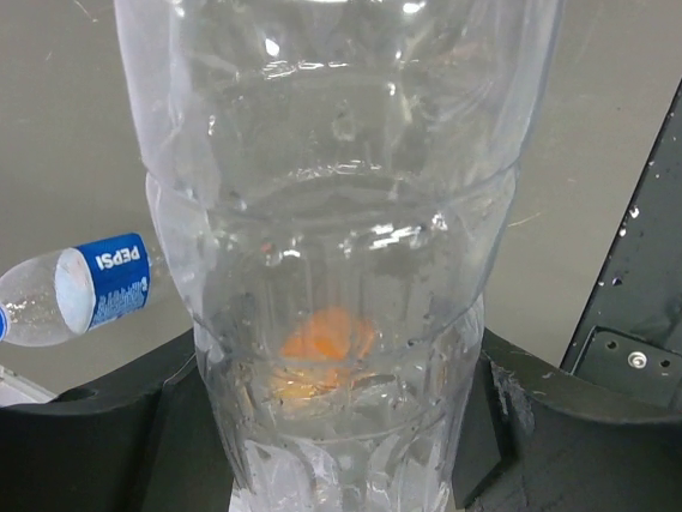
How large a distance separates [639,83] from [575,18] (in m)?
0.07

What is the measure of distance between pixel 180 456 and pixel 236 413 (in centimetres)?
1.6

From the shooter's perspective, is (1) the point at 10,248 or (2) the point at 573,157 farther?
(1) the point at 10,248

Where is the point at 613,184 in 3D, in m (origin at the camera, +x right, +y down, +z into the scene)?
(0.214, -0.057, 0.366)

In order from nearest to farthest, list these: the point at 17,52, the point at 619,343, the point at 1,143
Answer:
the point at 619,343 < the point at 17,52 < the point at 1,143

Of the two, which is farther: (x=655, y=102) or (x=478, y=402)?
(x=655, y=102)

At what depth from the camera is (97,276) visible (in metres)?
0.39

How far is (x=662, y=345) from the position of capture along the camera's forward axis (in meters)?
0.37

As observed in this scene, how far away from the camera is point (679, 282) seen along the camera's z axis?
1.180ft

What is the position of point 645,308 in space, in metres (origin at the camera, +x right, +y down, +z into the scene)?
(0.243, 0.042, 0.372)

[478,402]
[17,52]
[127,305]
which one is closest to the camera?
[478,402]

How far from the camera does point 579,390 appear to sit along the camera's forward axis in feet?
0.25

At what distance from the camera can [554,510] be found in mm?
68

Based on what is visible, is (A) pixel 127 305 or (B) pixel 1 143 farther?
(B) pixel 1 143

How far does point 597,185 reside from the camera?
37.0 centimetres

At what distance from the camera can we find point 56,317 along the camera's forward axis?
0.35 meters

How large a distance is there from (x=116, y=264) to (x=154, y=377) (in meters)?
0.36

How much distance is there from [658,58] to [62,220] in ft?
2.04

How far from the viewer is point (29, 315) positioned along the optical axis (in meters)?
0.33

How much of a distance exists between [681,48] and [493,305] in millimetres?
238

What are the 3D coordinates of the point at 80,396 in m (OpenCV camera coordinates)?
(-0.042, 0.022, 0.074)

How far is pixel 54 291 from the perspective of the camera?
351mm

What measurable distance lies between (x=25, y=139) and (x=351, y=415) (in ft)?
2.06
